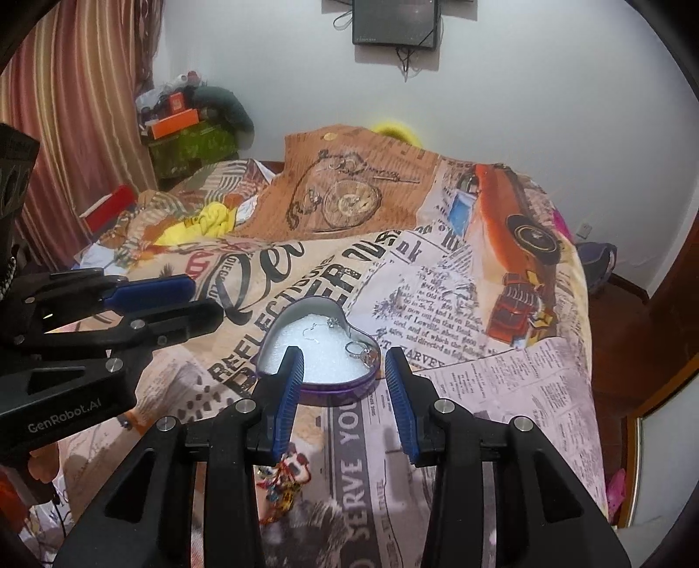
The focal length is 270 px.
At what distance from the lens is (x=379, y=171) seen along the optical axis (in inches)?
22.48

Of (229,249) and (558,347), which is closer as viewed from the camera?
(558,347)

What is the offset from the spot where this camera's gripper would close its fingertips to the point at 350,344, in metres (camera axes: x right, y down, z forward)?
(0.008, 0.012, 0.103)

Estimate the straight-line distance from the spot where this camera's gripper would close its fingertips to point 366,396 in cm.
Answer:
10.5

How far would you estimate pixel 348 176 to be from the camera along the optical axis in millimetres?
574

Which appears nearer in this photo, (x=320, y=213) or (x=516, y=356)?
(x=516, y=356)

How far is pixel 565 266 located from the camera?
1.388ft

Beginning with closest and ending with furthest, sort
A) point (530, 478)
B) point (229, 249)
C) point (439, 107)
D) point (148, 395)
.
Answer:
point (530, 478) < point (148, 395) < point (229, 249) < point (439, 107)

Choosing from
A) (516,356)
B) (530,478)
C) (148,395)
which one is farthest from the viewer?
(516,356)

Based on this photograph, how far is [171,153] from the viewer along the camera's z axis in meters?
1.217

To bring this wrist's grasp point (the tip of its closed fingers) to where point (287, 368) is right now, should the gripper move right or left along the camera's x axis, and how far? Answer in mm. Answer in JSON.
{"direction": "left", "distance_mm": 22}

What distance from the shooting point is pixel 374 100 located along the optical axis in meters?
1.118

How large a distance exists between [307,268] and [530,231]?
50.5 centimetres

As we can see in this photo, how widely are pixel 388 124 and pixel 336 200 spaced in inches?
37.12

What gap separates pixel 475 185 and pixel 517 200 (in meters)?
0.124

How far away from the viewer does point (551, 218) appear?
19.60 inches

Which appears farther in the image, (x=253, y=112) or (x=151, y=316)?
(x=253, y=112)

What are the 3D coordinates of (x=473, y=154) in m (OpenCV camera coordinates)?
(0.671, -0.679, 1.123)

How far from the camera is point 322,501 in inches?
5.54

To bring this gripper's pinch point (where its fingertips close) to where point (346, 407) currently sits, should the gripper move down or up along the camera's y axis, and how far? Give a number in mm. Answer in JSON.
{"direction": "down", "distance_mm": 61}

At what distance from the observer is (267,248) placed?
37.0cm

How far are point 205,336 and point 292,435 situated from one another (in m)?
0.151

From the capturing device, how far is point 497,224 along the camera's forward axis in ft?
1.713

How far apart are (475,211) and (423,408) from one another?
1.900 feet

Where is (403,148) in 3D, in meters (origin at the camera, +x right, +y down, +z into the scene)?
(0.181, -0.401, 0.685)

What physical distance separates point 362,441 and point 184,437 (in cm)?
15.4

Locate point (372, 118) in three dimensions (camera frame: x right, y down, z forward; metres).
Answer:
(0.167, -0.885, 1.193)
